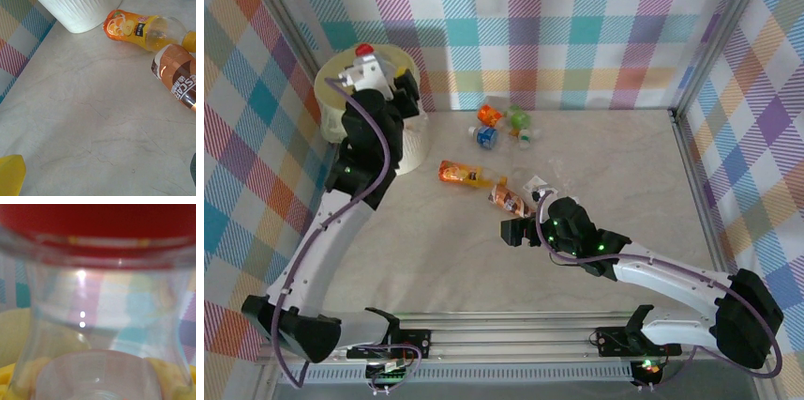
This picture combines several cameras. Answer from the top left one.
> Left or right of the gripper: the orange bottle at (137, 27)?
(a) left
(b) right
(b)
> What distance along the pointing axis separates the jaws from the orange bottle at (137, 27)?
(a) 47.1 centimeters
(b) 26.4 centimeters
(b)
